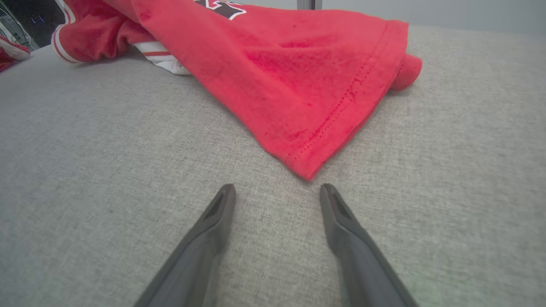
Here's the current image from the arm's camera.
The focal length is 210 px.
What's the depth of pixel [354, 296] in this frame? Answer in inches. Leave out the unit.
2.5
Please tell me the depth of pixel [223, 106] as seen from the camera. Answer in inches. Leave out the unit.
5.8
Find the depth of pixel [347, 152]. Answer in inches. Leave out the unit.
4.3
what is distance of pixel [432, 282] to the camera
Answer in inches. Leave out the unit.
2.8
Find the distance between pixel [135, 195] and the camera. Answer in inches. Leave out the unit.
4.3
